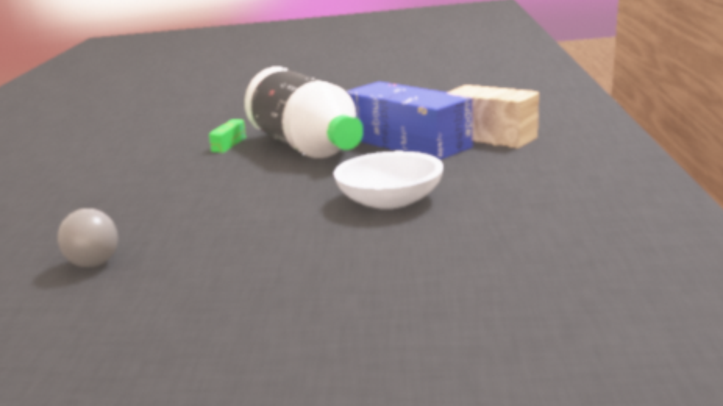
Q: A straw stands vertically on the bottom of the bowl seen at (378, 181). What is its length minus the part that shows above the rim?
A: About 0.9 in.
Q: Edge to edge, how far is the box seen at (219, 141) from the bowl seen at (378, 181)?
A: About 7.6 in.
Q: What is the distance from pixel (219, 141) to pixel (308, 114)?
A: About 4.9 in.
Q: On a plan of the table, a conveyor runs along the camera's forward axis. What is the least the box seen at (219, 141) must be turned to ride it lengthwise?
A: About 21 degrees.
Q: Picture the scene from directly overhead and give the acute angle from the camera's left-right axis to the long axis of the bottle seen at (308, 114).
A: About 61 degrees.
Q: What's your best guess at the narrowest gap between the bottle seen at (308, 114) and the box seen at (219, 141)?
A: About 0.3 in.
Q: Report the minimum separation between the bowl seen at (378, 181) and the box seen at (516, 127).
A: About 4.8 in.
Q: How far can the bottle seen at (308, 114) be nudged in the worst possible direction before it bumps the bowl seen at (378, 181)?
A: About 1.9 in.
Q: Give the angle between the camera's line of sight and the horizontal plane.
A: About 21 degrees.
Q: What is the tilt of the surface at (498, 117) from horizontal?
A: About 90 degrees.
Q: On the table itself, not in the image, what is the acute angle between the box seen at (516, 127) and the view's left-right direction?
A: About 39 degrees.
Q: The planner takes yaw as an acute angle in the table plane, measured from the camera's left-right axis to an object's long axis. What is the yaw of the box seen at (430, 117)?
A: About 48 degrees.
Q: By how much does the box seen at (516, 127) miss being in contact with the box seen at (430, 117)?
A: About 0.5 in.
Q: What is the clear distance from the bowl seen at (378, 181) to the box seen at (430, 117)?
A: About 2.3 in.
